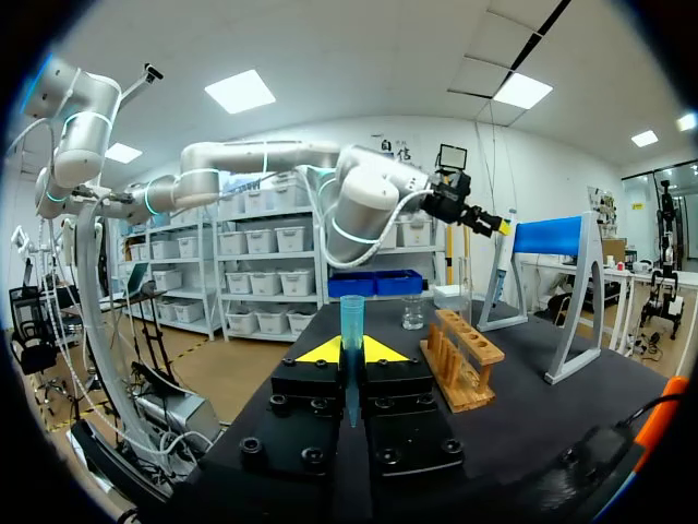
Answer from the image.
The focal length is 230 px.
Question: Is pixel (486, 287) less than 4.7 m out from the lens?
A: No
B: Yes
Answer: B

Question: Camera-to-pixel (223, 318) range?
A: 2.20 m
B: 4.43 m
Answer: A

Question: Give me the range from the camera to pixel (541, 234).
A: 0.65 m
B: 0.18 m
C: 0.34 m
D: 1.24 m
Answer: C

Question: Is pixel (478, 272) or pixel (308, 288) the nearer one?
A: pixel (308, 288)
B: pixel (478, 272)
Answer: A

Question: distance from pixel (486, 287) to pixel (295, 235)?
A: 1.20 m
B: 4.43 m
C: 2.30 m
Answer: C

Question: Not the pixel distance, the real one: how far is pixel (541, 234) from pixel (165, 242)?
A: 15.05 m
B: 3.45 m
C: 7.20 m
D: 31.44 m
Answer: B

